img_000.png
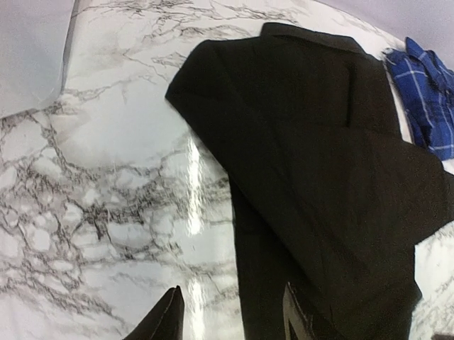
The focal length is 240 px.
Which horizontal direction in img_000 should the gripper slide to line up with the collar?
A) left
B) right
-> B
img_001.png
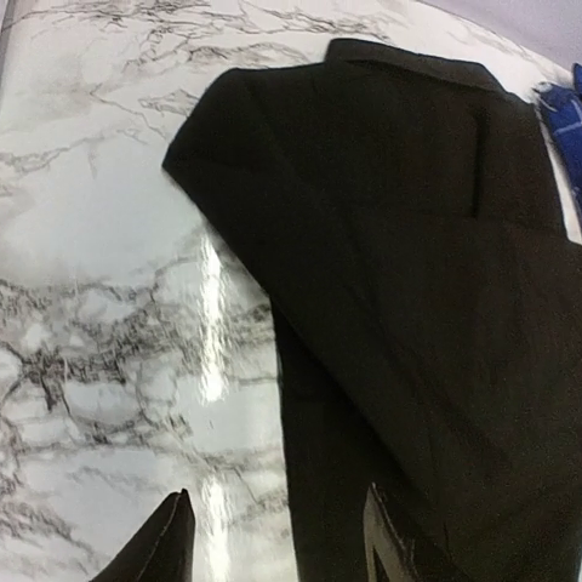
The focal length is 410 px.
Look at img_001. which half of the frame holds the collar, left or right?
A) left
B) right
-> B
